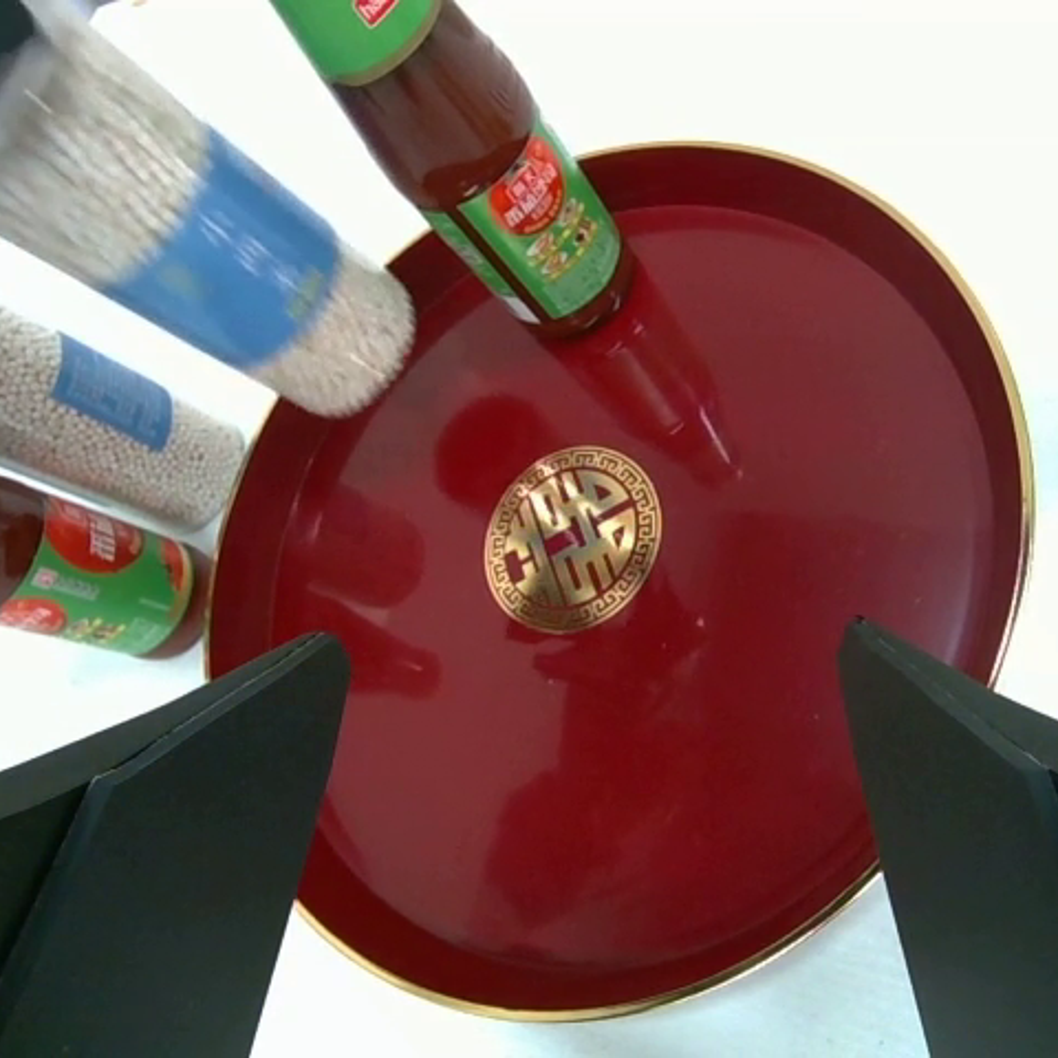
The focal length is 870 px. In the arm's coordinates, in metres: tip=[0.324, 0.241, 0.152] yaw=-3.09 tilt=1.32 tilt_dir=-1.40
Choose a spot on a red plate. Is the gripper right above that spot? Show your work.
Red plate: pixel (792, 728)
Where the gripper would land: (785, 760)
Error right in the image ~ 0.002 m
Error up in the image ~ 0.009 m
Image right, in the arm's axes = (cos(yaw), sin(yaw)) = (cos(-3.09), sin(-3.09)) = (-0.999, -0.052)
Image up, in the arm's axes = (-sin(yaw), cos(yaw)) = (0.052, -0.999)
Move = error right * image right + error up * image up = 0.002 * (-0.999, -0.052) + 0.009 * (0.052, -0.999) = (-0.002, -0.009) m
New position = tip + move = (0.324, 0.241) + (-0.002, -0.009) = (0.322, 0.232) m
Distance to move = sqrt((-0.002)**2 + (-0.009)**2) = 0.009 m
Lined up (within 0.02 m)? 0.009 < 0.02, so yes
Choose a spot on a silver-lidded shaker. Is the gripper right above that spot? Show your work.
Silver-lidded shaker: pixel (197, 232)
Where the gripper would land: (785, 760)
Error right in the image ~ -0.108 m
Error up in the image ~ 0.124 m
Image right, in the arm's axes = (cos(yaw), sin(yaw)) = (cos(-3.09), sin(-3.09)) = (-0.999, -0.052)
Image up, in the arm's axes = (-sin(yaw), cos(yaw)) = (0.052, -0.999)
Move = error right * image right + error up * image up = -0.108 * (-0.999, -0.052) + 0.124 * (0.052, -0.999) = (0.114, -0.118) m
New position = tip + move = (0.324, 0.241) + (0.114, -0.118) = (0.438, 0.123) m
Distance to move = sqrt(0.114**2 + (-0.118)**2) = 0.164 m
Lined up (within 0.02 m)? 0.164 >= 0.02, so no
